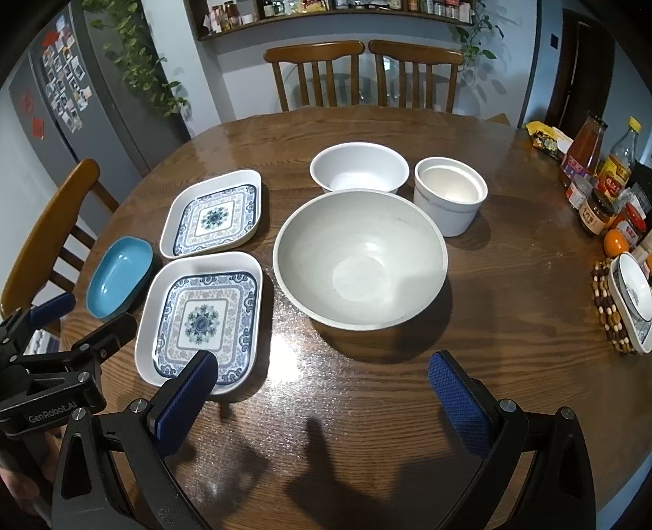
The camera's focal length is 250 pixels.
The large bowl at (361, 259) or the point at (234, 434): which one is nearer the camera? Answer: the point at (234, 434)
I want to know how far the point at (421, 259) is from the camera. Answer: about 21.0 cm
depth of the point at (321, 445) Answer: about 16.9 cm
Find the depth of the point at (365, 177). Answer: about 31.4 cm
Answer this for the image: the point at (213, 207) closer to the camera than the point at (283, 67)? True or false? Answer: true
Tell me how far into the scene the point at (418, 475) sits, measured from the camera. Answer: about 14.5 cm
